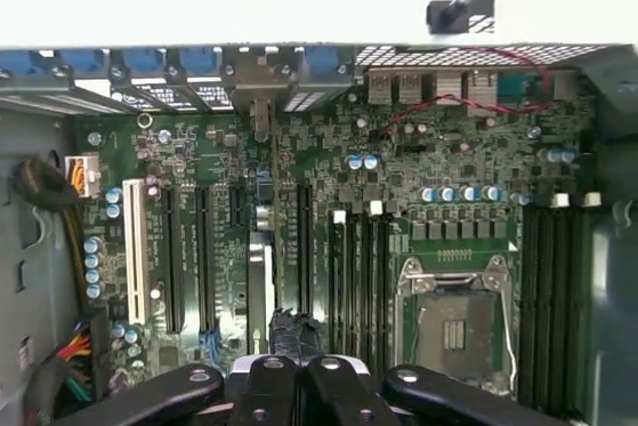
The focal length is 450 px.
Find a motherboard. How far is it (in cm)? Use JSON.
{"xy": [370, 218], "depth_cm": 27.2}
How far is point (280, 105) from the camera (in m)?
0.236
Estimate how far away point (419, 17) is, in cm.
12.3
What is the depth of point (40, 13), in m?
0.119
